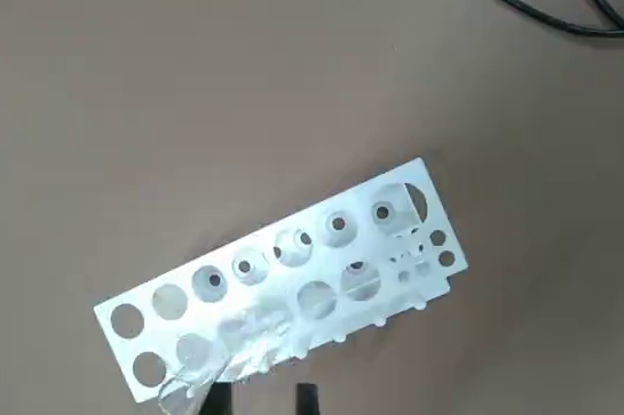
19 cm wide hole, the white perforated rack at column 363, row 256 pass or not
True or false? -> True
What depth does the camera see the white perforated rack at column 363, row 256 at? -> About 25.6 cm.
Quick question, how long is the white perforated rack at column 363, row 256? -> 22.0 cm end to end.
